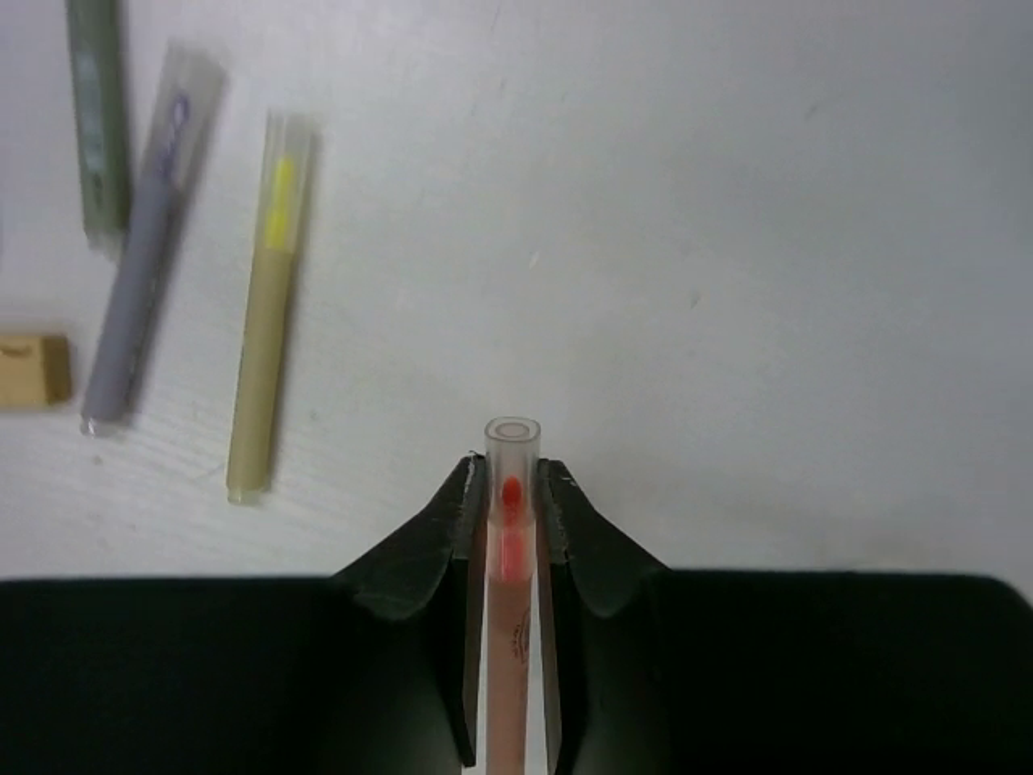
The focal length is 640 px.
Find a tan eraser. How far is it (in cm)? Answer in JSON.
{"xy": [33, 368], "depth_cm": 18.1}
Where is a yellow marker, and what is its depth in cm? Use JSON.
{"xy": [267, 307], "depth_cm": 18.6}
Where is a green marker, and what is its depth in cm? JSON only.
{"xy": [97, 113], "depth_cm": 17.4}
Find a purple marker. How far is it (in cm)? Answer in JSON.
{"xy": [142, 259], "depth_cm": 18.2}
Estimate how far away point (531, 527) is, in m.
0.154
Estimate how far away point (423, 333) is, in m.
0.194
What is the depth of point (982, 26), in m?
0.188
